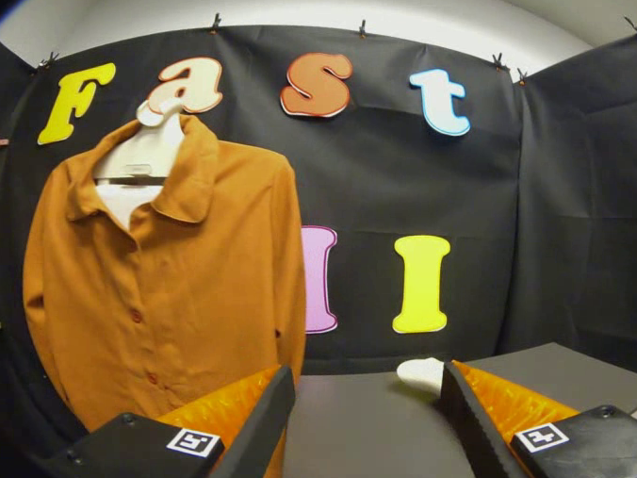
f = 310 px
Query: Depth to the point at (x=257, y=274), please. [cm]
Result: About 35.1 cm from the camera.
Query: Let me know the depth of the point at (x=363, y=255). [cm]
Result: Close to 83.1 cm.
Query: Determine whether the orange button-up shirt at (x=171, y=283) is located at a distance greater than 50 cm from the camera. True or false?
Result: false
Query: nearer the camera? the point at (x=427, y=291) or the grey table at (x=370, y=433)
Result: That's the grey table at (x=370, y=433).
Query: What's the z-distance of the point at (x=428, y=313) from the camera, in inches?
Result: 33.9 in or so.
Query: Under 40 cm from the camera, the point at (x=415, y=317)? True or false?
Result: false
